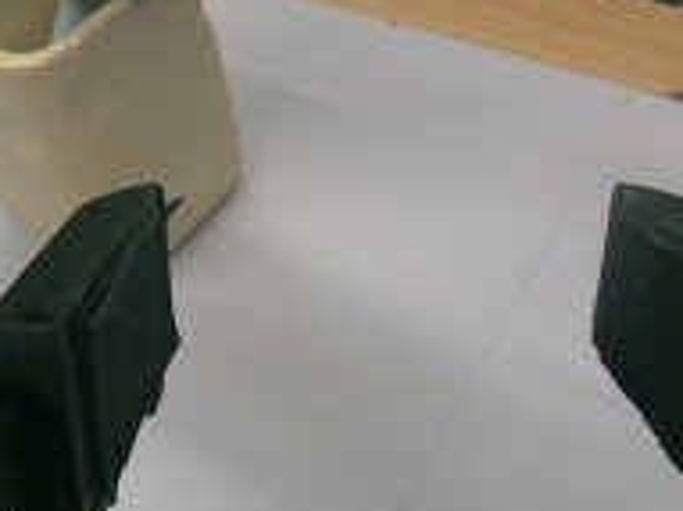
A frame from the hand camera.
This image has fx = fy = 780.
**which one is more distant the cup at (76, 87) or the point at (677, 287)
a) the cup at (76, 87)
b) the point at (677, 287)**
a

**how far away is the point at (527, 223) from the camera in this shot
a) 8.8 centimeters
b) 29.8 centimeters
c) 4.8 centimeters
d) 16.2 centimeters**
b

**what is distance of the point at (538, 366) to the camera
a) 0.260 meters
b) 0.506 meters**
a

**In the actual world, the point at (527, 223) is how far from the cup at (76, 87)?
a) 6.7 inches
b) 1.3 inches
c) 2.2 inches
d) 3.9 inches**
a

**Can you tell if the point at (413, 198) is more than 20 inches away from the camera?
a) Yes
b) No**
b

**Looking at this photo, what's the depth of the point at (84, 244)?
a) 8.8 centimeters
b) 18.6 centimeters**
a

